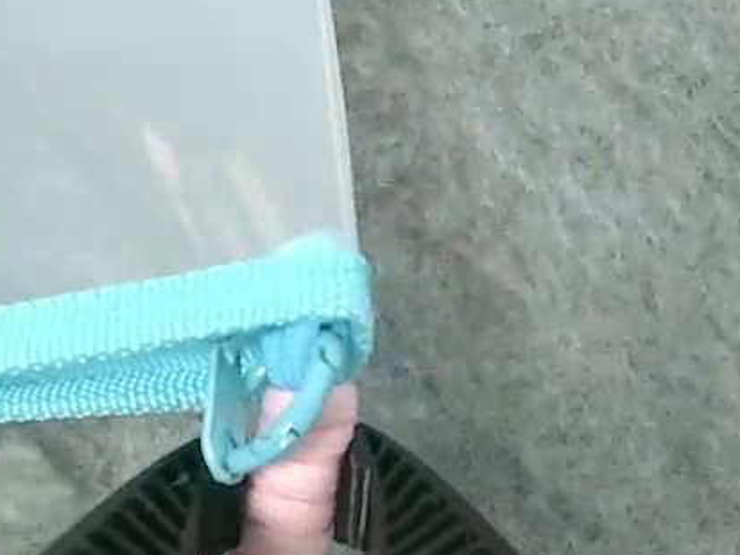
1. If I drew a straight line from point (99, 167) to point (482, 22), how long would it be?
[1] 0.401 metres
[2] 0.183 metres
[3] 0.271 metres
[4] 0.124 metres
4
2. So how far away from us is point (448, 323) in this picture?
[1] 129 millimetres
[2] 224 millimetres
2
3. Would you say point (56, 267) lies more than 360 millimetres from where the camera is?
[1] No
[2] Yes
1
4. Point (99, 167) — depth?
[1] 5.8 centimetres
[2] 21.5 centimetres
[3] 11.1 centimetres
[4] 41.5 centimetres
2
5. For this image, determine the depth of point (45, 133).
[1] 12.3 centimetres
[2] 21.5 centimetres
2
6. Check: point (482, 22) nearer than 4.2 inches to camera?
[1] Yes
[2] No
2
